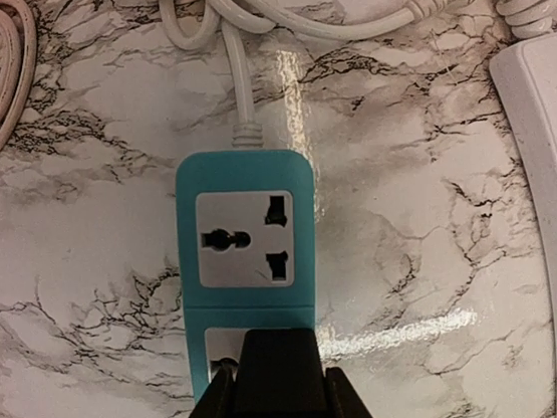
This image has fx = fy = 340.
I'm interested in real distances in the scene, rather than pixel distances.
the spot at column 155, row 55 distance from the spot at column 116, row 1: 44mm
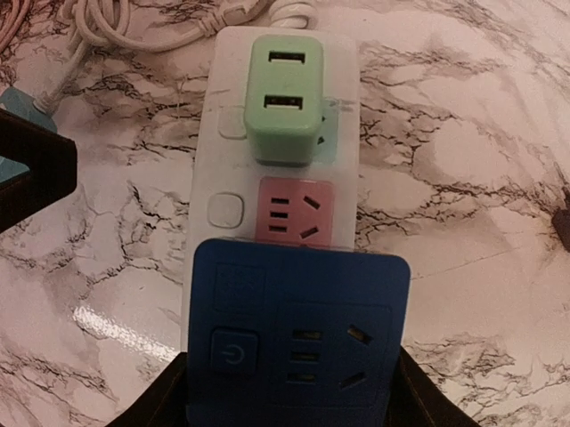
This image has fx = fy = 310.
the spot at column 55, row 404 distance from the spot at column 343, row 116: 274mm
